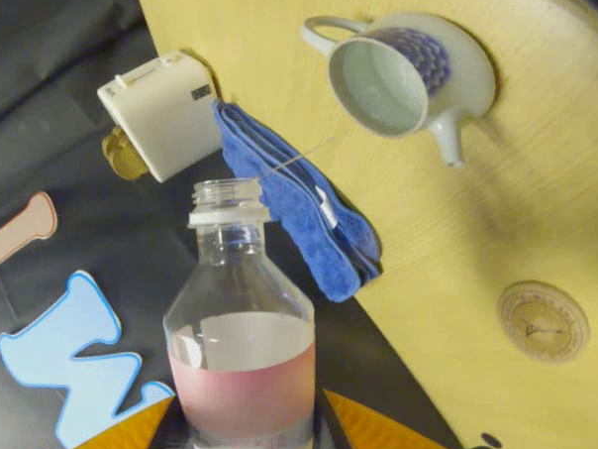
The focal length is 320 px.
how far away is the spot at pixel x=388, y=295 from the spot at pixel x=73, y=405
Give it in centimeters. 59.5
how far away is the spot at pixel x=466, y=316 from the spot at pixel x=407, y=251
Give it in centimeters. 11.5
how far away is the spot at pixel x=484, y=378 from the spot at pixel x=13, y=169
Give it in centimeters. 96.2
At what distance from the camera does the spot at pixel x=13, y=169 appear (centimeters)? 46.5
